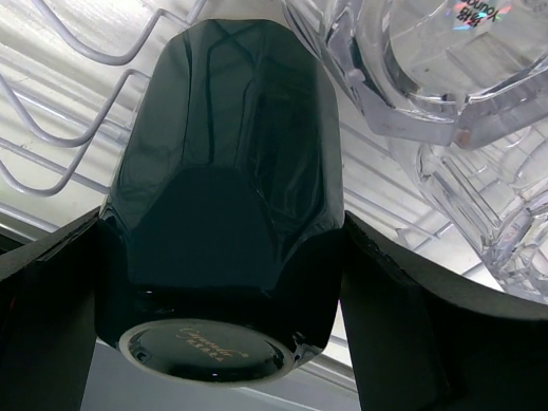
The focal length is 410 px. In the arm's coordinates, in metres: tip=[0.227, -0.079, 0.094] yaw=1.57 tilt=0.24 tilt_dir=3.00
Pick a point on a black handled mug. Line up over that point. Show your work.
Black handled mug: at (223, 215)
Where the gripper would land: (224, 216)
Gap right in the image ~ 0.000 m
Gap up in the image ~ 0.034 m
Image right, in the arm's axes = (cos(yaw), sin(yaw)) = (cos(1.57), sin(1.57)) = (0.001, 1.000)
Image up, in the arm's axes = (-sin(yaw), cos(yaw)) = (-1.000, 0.001)
Move = gap right * image right + gap up * image up = 0.000 * (0.001, 1.000) + 0.034 * (-1.000, 0.001) = (-0.034, 0.000) m
New position = tip + move = (0.227, -0.079) + (-0.034, 0.000) = (0.193, -0.079) m
Distance to move = sqrt((-0.034)**2 + 0.000**2) = 0.034 m
Already lined up (within 0.02 m)? 0.034 >= 0.02, so no
